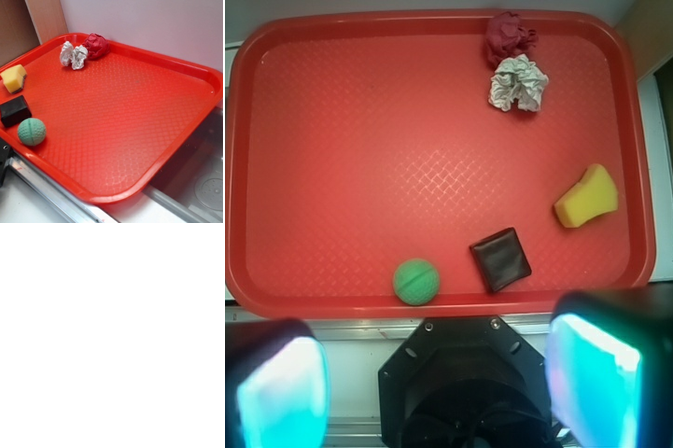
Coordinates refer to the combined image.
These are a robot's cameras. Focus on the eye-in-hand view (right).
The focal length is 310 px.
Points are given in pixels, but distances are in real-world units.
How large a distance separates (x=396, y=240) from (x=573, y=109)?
21.8 cm

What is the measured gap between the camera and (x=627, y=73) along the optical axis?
301 millimetres

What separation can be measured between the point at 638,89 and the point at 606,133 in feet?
0.229

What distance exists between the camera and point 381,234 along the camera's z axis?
0.936 feet

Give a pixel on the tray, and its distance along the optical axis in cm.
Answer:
(389, 150), 29.3 cm

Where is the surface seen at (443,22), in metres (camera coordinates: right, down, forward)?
(-0.006, -0.202, 0.301)

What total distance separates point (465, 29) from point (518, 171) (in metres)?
0.156

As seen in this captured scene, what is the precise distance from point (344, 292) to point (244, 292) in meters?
0.089

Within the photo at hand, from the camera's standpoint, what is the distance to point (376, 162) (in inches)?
11.46

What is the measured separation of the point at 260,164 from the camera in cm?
28.5

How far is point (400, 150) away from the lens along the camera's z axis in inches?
11.56

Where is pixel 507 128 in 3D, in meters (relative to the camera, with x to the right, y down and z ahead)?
(0.057, -0.093, 0.302)

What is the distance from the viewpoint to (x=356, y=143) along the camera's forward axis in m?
0.292

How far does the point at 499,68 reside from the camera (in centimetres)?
27.9

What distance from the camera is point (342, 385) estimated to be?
0.895ft
